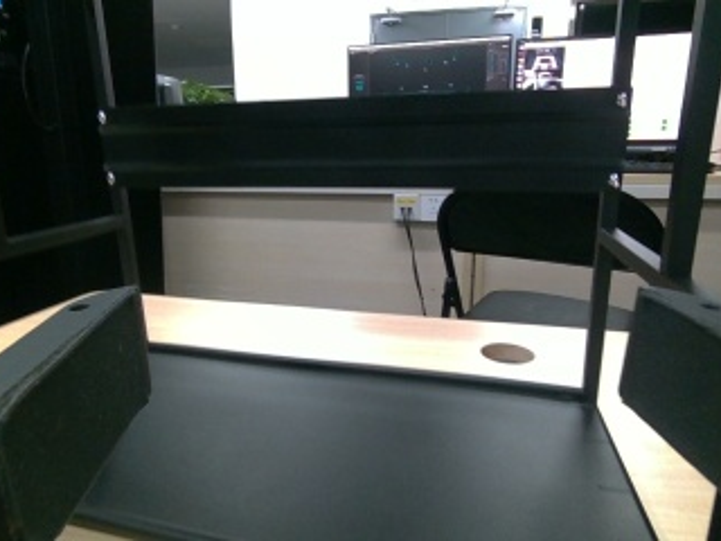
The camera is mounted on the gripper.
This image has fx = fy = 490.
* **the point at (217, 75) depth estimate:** 3.8 metres
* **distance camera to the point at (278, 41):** 3.7 metres
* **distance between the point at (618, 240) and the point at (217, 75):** 4.0 metres
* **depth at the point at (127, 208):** 0.4 metres
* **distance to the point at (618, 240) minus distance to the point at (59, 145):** -1.1 metres
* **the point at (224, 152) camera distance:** 0.3 metres
